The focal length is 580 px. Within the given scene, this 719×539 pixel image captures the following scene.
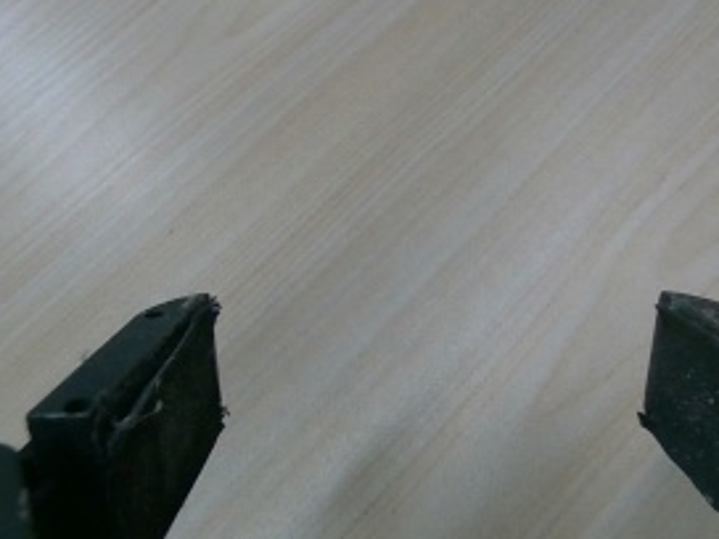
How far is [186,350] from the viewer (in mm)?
86

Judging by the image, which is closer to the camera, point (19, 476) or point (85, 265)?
point (19, 476)

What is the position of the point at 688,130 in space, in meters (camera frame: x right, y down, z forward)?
(0.090, -0.038, 0.153)

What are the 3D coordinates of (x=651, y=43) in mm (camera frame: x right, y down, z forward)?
(89, -69, 171)

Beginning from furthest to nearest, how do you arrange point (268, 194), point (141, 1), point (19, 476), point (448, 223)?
point (141, 1) → point (268, 194) → point (448, 223) → point (19, 476)

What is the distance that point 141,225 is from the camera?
0.183 metres

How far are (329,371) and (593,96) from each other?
4.34 inches

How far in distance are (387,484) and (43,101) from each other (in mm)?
199

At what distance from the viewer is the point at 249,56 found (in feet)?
0.696

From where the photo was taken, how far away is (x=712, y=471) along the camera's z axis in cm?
7.8

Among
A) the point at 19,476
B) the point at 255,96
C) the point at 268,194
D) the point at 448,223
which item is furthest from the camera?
the point at 255,96

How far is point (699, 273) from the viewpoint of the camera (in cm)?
13.2

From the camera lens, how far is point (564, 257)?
143mm

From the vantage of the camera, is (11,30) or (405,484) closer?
(405,484)

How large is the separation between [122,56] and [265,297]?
0.439 feet

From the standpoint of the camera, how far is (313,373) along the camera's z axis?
0.144m

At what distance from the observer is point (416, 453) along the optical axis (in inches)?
5.05

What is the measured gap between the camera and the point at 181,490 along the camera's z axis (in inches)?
3.29

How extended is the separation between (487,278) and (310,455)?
61 millimetres

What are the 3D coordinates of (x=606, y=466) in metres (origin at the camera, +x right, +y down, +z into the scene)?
(0.052, 0.042, 0.117)

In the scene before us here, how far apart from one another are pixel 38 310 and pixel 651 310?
0.171 meters

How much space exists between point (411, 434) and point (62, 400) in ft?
0.266

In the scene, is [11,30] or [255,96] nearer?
[255,96]
